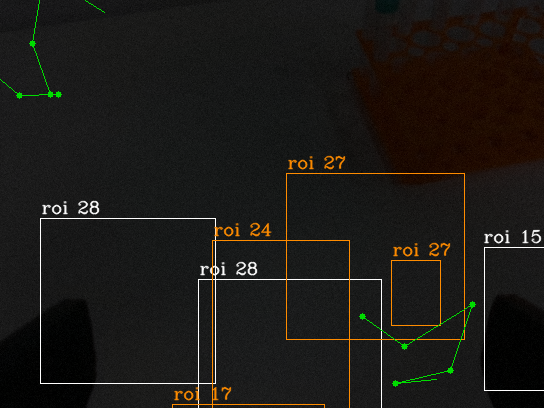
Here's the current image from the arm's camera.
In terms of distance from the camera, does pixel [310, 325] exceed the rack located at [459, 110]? no
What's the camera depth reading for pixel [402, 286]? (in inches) 16.0 inches
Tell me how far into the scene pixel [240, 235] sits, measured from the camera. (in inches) 17.1 inches
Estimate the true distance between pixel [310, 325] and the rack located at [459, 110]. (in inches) 9.0 inches
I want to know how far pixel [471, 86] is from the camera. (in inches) 18.5 inches
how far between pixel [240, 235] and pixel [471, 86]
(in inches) 9.8 inches
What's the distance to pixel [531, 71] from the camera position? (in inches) 18.9 inches
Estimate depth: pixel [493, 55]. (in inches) 19.4 inches
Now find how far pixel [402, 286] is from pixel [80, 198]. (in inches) 11.2 inches
